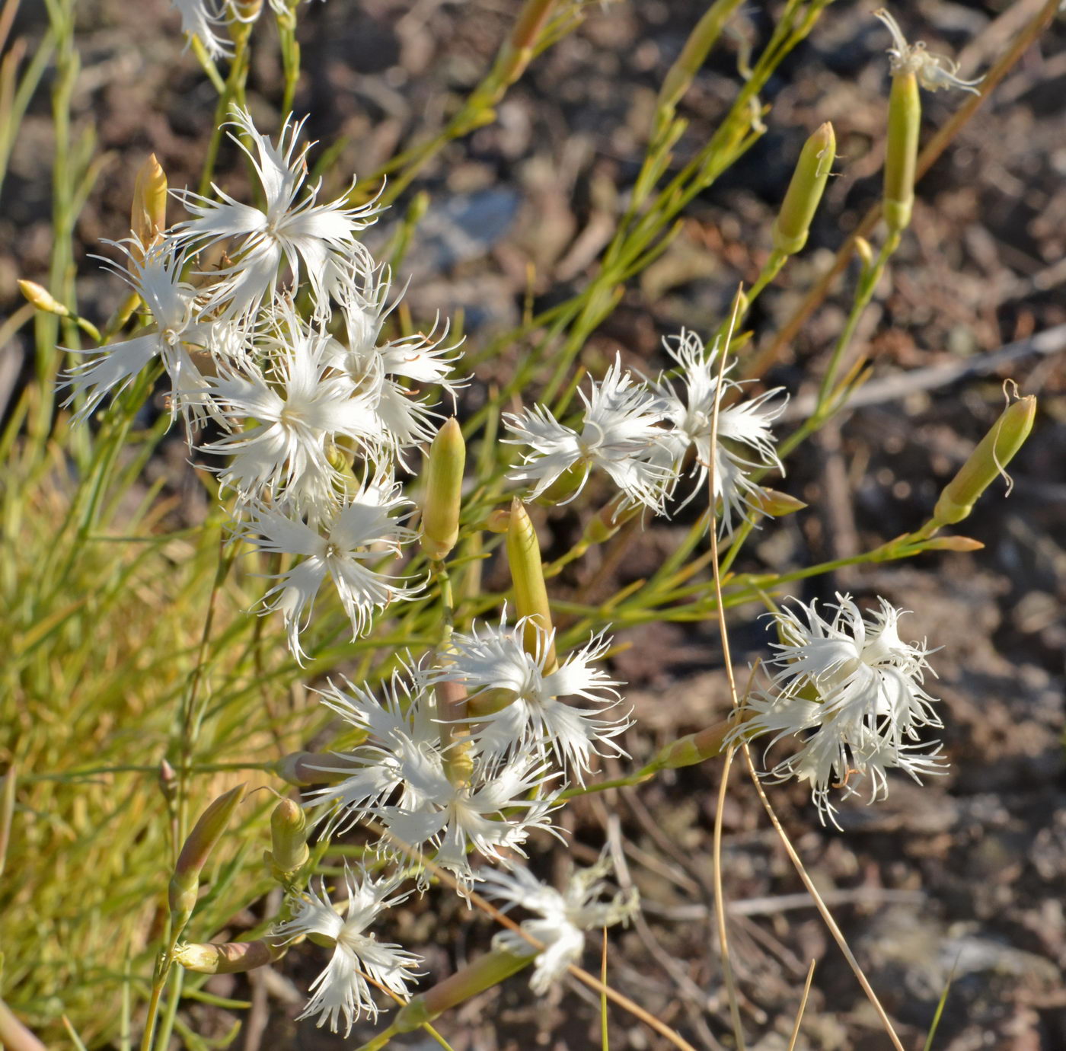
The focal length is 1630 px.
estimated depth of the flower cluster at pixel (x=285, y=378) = 19.4 centimetres.
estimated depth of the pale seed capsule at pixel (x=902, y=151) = 24.7 centimetres.
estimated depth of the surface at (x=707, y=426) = 22.4 centimetres.
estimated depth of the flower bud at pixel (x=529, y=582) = 20.2 centimetres.
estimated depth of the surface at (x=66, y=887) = 29.0 centimetres.
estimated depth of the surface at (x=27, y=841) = 29.5 centimetres.
